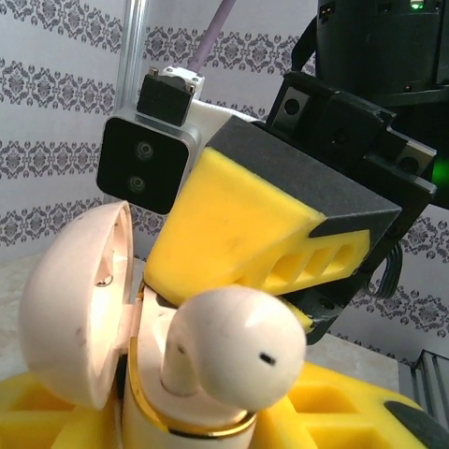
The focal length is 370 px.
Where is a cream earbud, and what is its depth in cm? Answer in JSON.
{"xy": [236, 341], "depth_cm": 4.7}
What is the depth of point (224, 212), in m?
0.085
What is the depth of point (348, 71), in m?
0.177
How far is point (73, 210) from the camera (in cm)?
84.4
